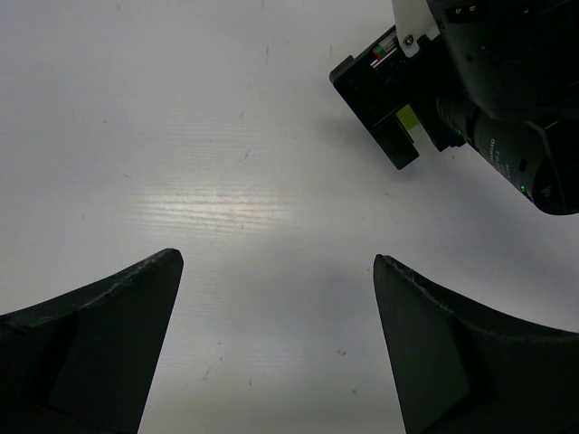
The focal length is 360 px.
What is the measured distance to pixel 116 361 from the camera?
97mm

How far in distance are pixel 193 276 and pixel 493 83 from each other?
289 mm

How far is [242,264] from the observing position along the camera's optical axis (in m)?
0.34

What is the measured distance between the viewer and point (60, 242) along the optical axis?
335 millimetres

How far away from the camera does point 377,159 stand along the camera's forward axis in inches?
13.91

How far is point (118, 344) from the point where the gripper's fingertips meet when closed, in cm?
6.8

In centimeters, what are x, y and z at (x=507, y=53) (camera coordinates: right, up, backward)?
(7.2, 5.5, -11.6)

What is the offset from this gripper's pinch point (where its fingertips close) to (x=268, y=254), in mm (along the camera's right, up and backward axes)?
(-15, -16, -195)

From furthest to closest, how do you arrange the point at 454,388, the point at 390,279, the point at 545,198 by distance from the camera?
the point at 545,198 > the point at 390,279 > the point at 454,388

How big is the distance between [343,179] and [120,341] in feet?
0.92

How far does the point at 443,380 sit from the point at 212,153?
0.998 feet

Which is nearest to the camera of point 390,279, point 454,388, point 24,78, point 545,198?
point 454,388

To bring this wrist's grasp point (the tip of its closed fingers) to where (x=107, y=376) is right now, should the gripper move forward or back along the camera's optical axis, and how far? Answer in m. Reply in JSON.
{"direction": "back", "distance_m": 0.057}

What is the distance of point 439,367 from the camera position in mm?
83

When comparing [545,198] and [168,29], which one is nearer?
[545,198]

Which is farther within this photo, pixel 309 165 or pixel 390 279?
pixel 309 165

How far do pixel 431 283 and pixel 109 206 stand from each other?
0.32 m

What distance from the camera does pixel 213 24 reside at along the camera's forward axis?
1.150ft

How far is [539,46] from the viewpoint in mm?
111

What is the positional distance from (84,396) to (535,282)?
0.40 metres

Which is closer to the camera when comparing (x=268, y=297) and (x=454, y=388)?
(x=454, y=388)

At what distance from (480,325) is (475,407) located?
1.6 cm

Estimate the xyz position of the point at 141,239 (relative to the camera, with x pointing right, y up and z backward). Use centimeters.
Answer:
(-14.2, -1.8, -33.9)

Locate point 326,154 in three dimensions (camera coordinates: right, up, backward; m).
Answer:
(0.036, 0.065, -0.351)

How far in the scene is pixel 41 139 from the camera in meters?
0.34

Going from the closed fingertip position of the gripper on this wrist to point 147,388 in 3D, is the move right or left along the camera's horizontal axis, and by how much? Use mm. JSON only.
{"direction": "left", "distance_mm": 43}

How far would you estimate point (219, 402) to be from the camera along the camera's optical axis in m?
0.34
